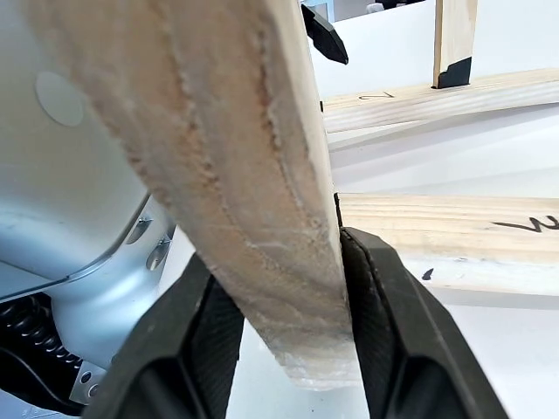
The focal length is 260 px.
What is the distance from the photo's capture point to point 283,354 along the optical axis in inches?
3.35

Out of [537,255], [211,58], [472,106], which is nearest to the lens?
[211,58]

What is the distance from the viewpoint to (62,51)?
0.151ft

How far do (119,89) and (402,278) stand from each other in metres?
0.067

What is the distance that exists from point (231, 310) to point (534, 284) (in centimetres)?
11.4

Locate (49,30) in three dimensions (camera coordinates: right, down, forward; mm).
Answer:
(-45, -35, 48)

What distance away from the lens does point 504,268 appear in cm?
10.1

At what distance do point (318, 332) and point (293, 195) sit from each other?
0.144ft

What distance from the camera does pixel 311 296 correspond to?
66 mm

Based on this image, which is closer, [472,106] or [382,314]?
[382,314]

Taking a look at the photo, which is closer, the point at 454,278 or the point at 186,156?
the point at 186,156

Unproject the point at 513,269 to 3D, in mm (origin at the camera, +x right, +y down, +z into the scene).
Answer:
(84, 18, 100)

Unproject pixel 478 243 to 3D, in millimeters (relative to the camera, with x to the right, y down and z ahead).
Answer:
(76, 9, 108)

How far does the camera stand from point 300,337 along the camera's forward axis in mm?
78

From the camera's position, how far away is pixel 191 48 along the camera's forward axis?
0.041 meters

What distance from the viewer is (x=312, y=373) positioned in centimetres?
9.5

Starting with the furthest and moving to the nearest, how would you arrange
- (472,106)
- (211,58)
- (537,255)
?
(472,106), (537,255), (211,58)

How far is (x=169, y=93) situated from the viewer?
1.78 inches

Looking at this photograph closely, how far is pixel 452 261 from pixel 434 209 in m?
0.028

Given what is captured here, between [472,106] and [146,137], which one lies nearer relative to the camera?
[146,137]

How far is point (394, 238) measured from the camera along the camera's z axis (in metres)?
0.116

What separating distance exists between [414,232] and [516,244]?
0.037m
